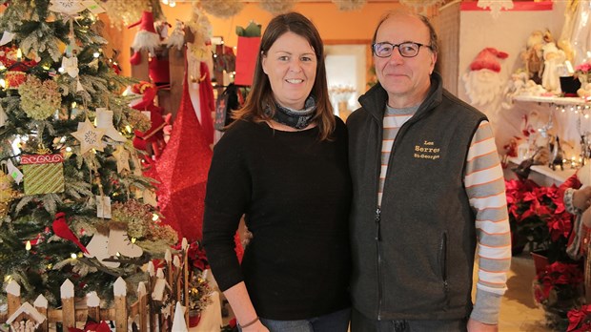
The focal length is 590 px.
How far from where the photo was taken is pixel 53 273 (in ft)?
7.54

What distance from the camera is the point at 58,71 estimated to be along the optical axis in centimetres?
225

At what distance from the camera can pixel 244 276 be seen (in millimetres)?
1724

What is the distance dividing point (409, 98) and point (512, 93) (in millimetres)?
4068

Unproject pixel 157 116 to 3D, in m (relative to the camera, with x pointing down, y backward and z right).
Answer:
(-0.34, -4.16, -0.96)

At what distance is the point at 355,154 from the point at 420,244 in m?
0.33

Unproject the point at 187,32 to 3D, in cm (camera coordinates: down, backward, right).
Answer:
(-93, -416, -76)

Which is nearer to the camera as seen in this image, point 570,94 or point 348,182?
point 348,182

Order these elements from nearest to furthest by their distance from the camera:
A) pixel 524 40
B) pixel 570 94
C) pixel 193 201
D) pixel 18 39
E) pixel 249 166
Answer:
pixel 249 166 → pixel 18 39 → pixel 193 201 → pixel 570 94 → pixel 524 40

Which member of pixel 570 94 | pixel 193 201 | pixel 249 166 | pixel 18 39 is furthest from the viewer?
pixel 570 94

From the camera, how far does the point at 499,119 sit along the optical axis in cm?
557

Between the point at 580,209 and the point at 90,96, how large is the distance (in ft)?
8.72

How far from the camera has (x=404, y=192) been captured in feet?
5.30

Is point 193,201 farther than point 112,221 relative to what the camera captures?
Yes

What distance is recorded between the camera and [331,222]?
1686 mm

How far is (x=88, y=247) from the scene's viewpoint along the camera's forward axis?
2.24 m

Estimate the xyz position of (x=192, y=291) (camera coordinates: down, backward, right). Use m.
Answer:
(0.62, -2.93, -0.51)

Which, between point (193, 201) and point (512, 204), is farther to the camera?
point (512, 204)

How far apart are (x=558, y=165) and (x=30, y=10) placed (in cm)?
385

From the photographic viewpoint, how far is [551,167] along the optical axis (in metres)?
4.60

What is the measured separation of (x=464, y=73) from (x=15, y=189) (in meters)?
4.34

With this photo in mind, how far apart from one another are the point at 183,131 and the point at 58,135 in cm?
148

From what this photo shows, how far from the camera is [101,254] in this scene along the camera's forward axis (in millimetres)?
2268
